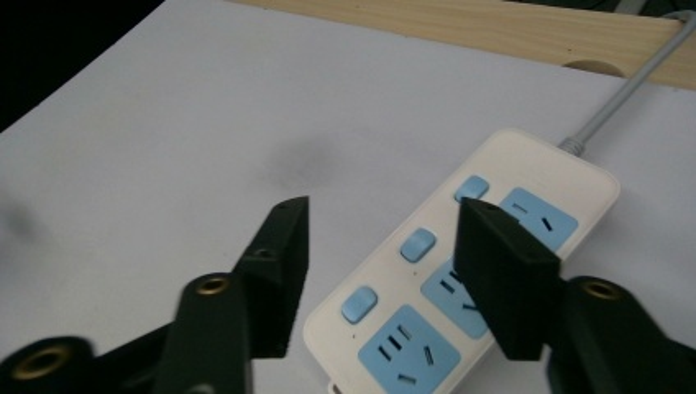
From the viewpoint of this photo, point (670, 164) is 197 mm away.
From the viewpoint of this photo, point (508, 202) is 182 mm away.
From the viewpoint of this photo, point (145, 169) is 327 mm away.
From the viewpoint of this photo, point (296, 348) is 202 mm away.
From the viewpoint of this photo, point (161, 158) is 329 mm away.
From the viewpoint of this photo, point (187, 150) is 325 mm away.
